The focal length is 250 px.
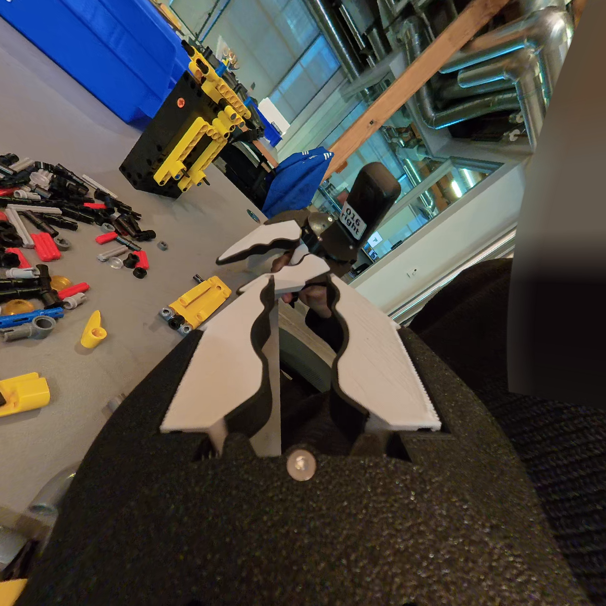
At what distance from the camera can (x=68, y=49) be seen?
258mm

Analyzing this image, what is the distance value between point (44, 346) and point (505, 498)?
0.164m

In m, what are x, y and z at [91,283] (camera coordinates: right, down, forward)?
(-0.120, -0.011, 0.144)

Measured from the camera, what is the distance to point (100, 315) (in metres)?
0.137

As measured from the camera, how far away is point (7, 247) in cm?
12.2

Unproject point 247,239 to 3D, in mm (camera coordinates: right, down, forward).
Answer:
(-52, -60, 239)

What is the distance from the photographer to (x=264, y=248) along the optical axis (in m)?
0.251

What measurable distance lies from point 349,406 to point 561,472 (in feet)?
0.550

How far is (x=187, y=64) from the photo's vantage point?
1.361ft

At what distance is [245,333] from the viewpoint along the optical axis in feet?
0.301

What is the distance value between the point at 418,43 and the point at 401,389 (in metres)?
4.255

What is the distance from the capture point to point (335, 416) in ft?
0.251

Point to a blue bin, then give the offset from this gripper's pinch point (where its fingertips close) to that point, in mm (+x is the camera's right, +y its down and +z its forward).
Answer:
(98,49), offset (-209, -245, 108)

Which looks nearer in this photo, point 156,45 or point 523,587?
point 523,587

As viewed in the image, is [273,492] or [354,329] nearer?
[273,492]

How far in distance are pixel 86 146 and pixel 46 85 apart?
0.252ft

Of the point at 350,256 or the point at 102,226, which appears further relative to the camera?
the point at 350,256

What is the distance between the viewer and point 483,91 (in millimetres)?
2575
